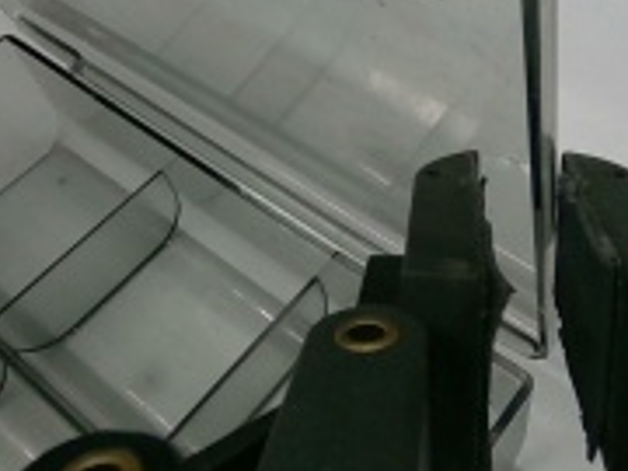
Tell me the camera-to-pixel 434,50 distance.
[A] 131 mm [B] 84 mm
B
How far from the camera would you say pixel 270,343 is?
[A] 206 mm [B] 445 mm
A
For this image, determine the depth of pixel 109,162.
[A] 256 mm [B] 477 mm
A
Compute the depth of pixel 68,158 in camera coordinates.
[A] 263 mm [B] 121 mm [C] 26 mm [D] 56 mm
A
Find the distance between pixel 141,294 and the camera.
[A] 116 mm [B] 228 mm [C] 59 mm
B
